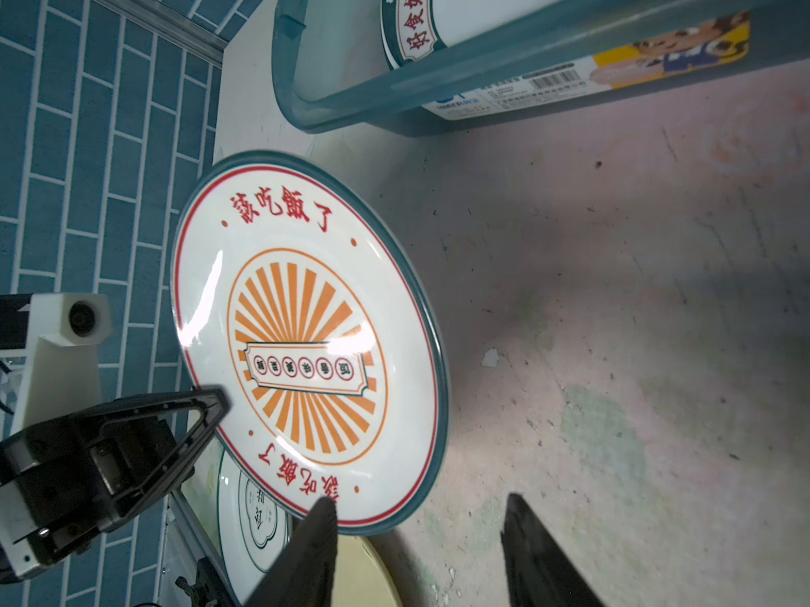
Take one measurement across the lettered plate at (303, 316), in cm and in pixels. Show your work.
Actual size ≈ 16.8 cm
Edges: (225, 160), (397, 524)
Apparent size = √((397 - 225)² + (524 - 160)²) = 403 px
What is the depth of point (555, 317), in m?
0.177
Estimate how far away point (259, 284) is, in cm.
17.4
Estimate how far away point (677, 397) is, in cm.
14.2
